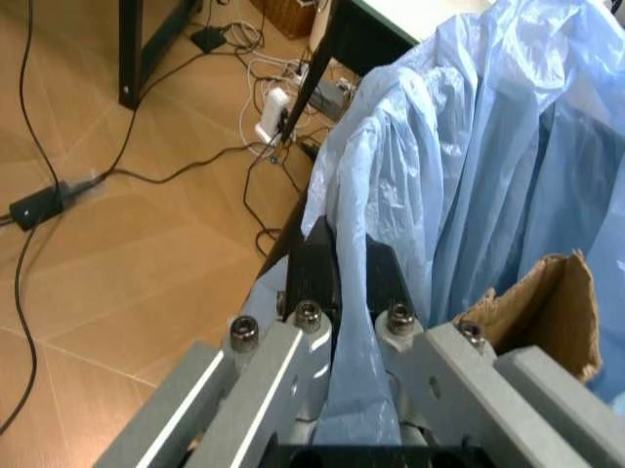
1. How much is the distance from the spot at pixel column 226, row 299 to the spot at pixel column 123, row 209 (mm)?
about 360 millimeters
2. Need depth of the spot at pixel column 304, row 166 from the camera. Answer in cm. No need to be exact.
about 135 centimeters
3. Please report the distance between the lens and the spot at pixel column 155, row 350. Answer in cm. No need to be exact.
about 77 centimeters
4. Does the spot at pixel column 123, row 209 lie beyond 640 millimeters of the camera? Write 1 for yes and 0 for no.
1
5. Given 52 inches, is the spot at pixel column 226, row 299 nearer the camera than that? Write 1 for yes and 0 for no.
1
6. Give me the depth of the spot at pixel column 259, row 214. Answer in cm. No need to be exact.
about 112 centimeters
